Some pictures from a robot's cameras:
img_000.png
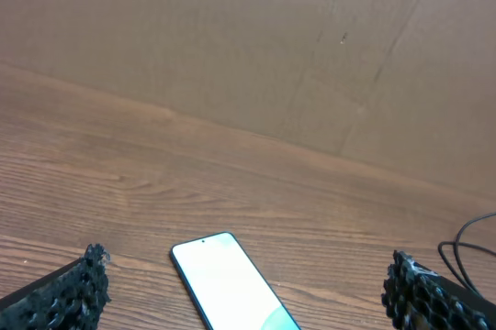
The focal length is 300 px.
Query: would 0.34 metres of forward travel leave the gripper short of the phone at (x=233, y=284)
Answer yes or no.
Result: no
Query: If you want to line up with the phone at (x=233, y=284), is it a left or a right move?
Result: left
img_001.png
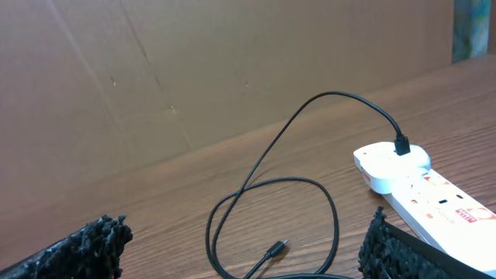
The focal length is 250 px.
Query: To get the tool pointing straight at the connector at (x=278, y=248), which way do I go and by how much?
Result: right by 0.04 metres, then down by 0.17 metres
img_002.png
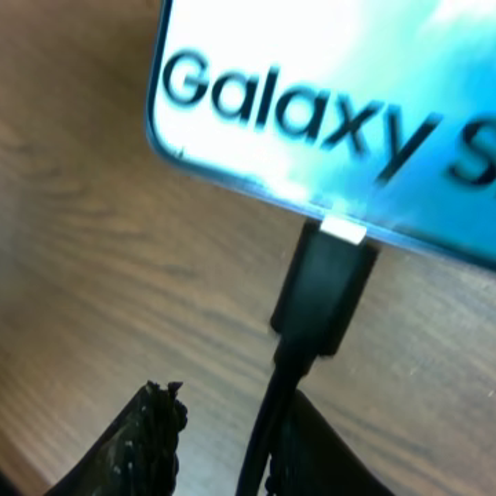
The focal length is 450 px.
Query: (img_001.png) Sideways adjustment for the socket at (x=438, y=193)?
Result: right by 0.20 metres
